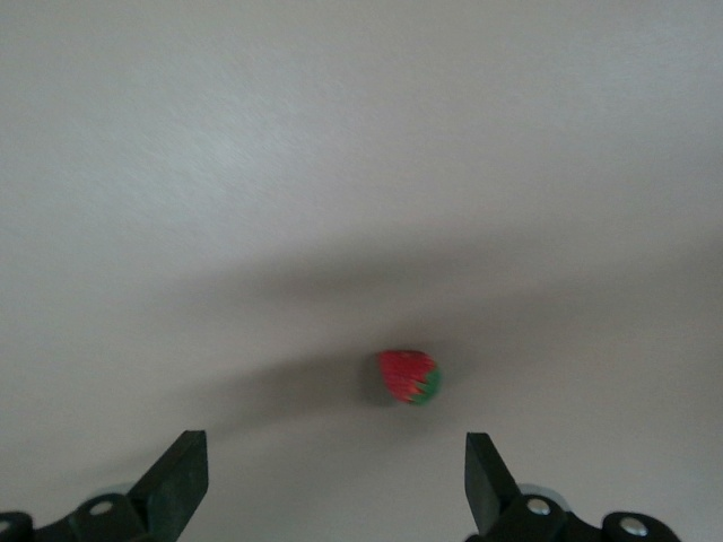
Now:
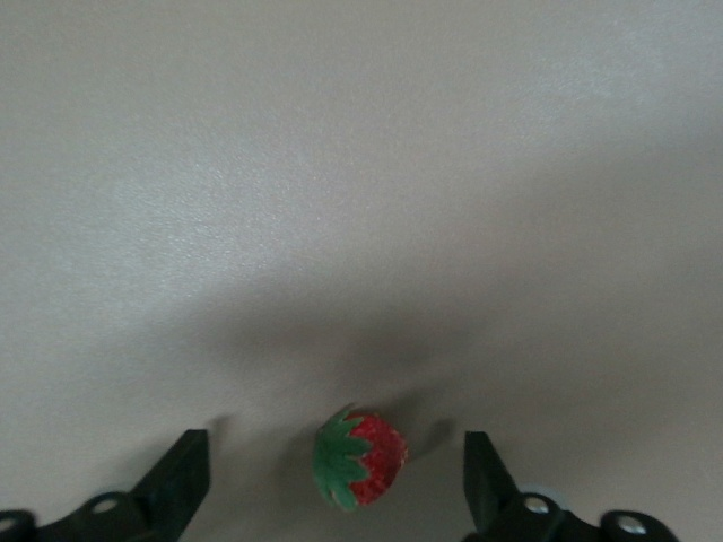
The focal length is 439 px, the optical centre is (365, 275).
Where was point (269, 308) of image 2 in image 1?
[306, 239]
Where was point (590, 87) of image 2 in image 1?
[547, 119]
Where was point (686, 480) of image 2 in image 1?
[559, 393]
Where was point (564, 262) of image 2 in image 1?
[505, 238]
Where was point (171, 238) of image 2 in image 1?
[250, 184]
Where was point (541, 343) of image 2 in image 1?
[479, 289]
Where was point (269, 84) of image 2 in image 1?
[326, 89]
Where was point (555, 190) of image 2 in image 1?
[508, 188]
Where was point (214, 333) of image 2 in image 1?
[269, 249]
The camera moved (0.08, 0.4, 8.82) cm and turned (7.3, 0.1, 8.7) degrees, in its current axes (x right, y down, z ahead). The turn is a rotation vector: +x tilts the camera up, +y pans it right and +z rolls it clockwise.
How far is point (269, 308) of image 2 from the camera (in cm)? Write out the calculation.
In image 1: (306, 239)
Lens distortion: small
Corrected for the turn = (306, 239) rotated by (-7.3, -0.1, -8.7) degrees = (305, 304)
Disparity in x = 305 − 269 = 36 px
Pixels from centre = 305 − 365 = -60 px
Depth = (focal length × move right − pixels from centre × move ahead) / disparity = (439 × 0.08 − (-60) × 8.82) / 36 = (35.12 − (-529.2)) / 36 = 564.32 / 36 = 15.7 cm
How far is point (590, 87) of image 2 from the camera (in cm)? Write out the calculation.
In image 1: (547, 119)
Lens distortion: small
Corrected for the turn = (547, 119) rotated by (-7.3, -0.1, -8.7) degrees = (518, 155)
Disparity in x = 518 − 590 = -72 px
Pixels from centre = 518 − 365 = 153 px
Depth = (focal length × move right − pixels from centre × move ahead) / disparity = (439 × 0.08 − 153 × 8.82) / (-72) = (35.12 − 1349.46) / (-72) = -1314.34 / (-72) = 18.3 cm
